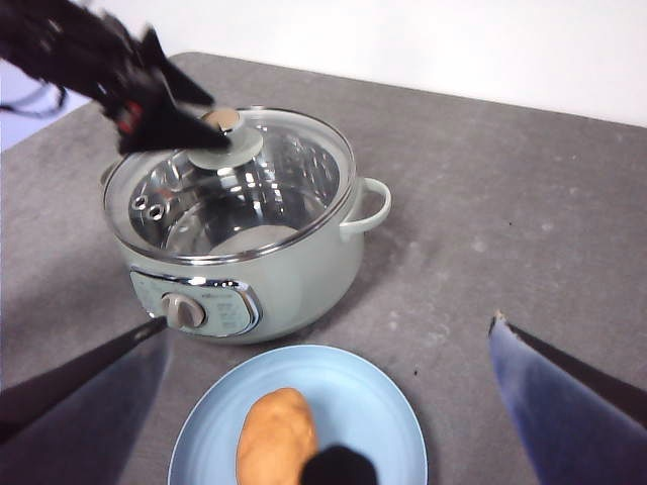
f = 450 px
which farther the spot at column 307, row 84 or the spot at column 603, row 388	The spot at column 307, row 84
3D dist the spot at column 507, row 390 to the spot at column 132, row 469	7.9 centimetres
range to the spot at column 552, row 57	67.1 centimetres
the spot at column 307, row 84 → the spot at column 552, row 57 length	41.4 centimetres
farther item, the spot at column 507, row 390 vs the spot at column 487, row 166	The spot at column 487, row 166
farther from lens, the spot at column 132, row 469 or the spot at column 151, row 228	The spot at column 151, row 228
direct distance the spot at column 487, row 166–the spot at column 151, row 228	44.7 centimetres
